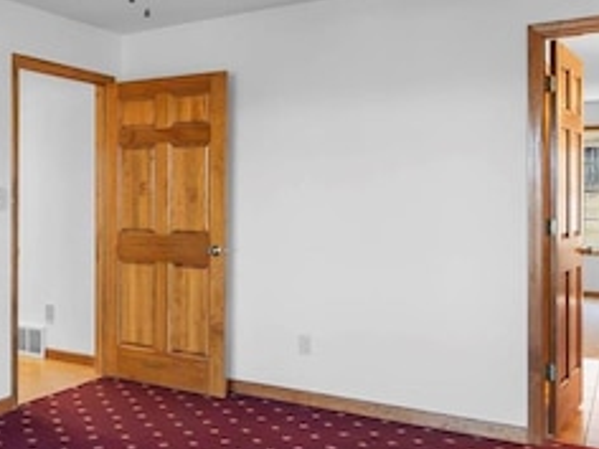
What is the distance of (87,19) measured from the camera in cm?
485

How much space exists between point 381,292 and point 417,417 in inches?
27.8

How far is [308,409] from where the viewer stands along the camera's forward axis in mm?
4801

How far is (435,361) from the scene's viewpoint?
4.58 meters

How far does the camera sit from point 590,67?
758cm

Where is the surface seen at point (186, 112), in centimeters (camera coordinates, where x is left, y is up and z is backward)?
(75, 73, -500)

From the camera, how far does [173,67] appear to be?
5.22 meters

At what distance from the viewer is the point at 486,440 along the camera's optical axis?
4429 millimetres

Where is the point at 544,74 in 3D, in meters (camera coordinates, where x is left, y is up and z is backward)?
(-1.19, 0.78, -4.34)

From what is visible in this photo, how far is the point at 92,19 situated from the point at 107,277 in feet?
5.76

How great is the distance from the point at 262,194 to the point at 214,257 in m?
0.51

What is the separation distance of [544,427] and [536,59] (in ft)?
6.17

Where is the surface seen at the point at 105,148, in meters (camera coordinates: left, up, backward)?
(1.35, 0.53, -5.20)

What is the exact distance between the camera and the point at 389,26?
464 cm

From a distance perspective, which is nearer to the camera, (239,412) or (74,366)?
(239,412)

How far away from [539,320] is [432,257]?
609 millimetres

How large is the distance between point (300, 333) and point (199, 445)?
1148mm

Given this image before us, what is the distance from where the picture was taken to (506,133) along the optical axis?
440 centimetres

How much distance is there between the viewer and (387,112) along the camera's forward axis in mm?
4667
